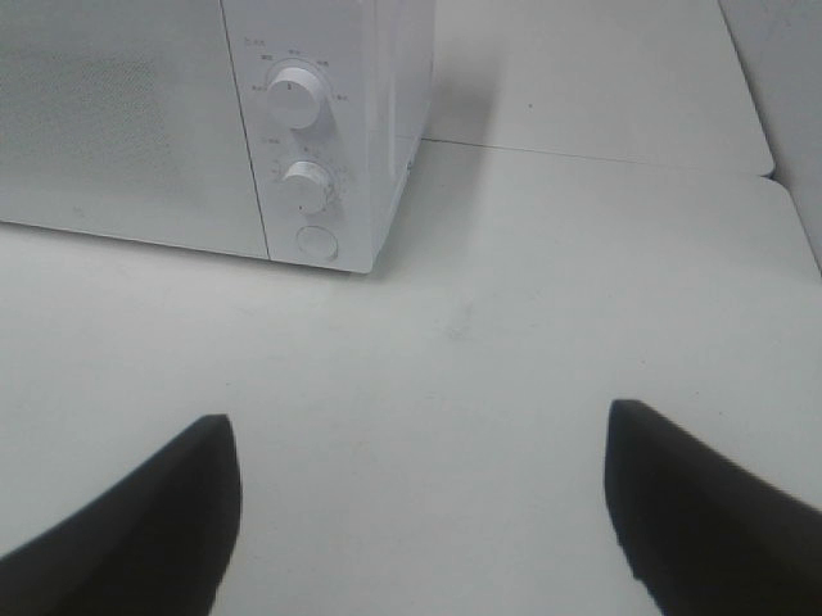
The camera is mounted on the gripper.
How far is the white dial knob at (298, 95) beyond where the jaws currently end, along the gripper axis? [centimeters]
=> 34.2 centimeters
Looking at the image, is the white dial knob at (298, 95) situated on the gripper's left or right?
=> left
